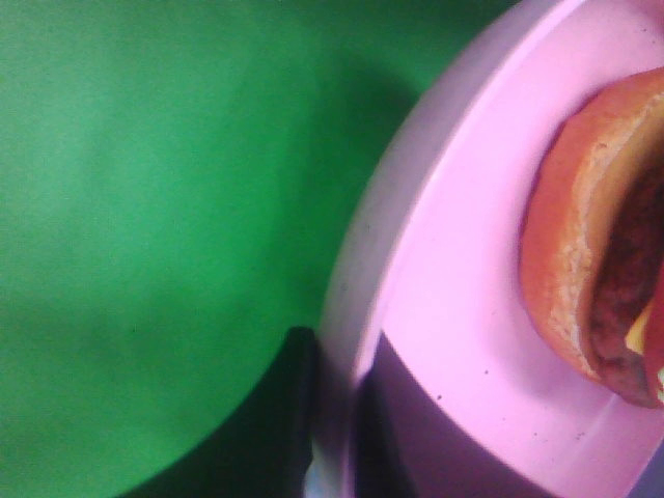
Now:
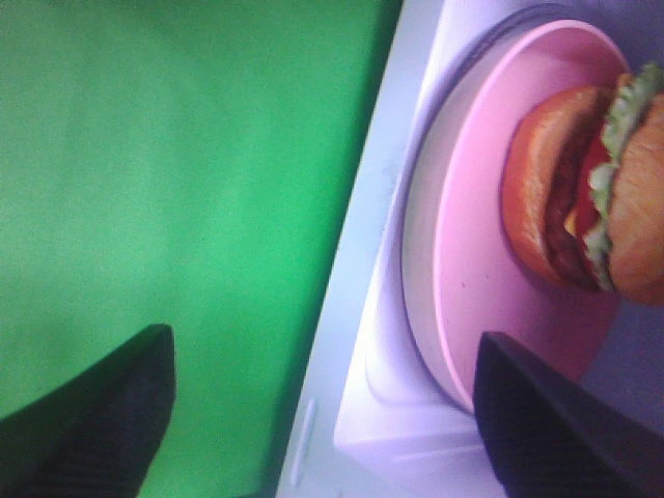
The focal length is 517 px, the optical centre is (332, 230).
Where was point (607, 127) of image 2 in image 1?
out of view
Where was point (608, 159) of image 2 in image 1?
out of view
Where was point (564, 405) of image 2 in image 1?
on the gripper
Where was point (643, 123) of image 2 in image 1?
out of view
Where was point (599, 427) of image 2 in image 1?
on the gripper
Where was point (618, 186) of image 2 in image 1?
out of view
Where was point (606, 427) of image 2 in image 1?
on the gripper
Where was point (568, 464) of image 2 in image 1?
on the gripper
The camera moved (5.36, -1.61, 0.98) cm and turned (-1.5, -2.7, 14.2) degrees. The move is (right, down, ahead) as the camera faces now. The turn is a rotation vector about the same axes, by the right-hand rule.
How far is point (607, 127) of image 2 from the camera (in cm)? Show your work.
Match in image 1: out of view, so can't triangulate
Depth ≈ 23.1 cm
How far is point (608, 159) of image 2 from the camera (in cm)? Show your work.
Match in image 1: out of view, so can't triangulate
Depth ≈ 22.8 cm
